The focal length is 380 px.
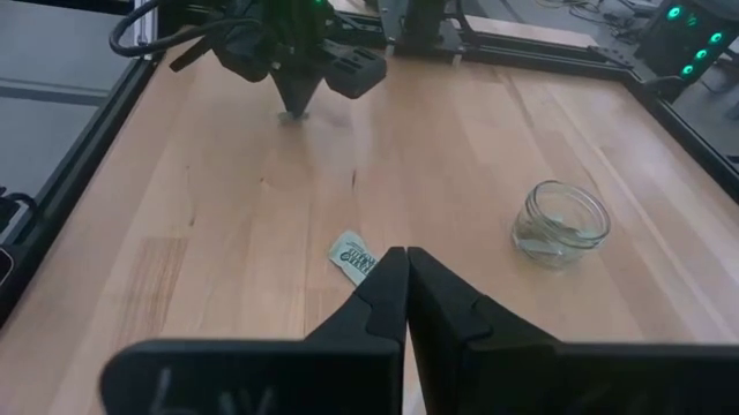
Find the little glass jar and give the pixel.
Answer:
(559,225)

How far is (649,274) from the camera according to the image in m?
0.36

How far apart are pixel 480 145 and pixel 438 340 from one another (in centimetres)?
41.0

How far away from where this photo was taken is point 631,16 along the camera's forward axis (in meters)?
3.53

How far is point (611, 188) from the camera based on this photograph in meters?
0.44

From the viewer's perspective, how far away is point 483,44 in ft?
2.00

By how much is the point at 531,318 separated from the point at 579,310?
49mm

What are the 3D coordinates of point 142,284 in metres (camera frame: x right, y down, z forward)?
(-0.162, 0.056, 0.267)

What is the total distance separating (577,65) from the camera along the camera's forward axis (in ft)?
2.05

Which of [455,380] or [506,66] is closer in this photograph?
[455,380]

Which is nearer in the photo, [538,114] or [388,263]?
[388,263]

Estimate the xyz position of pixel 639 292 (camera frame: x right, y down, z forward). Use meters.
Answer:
(0.250, 0.079, 0.342)

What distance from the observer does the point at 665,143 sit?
534mm

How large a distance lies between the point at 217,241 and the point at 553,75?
0.59 metres

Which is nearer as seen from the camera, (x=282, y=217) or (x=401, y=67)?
(x=282, y=217)

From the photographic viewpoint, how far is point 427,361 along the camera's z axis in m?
0.08

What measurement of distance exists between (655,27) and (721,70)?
677mm

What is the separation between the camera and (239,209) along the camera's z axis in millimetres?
327
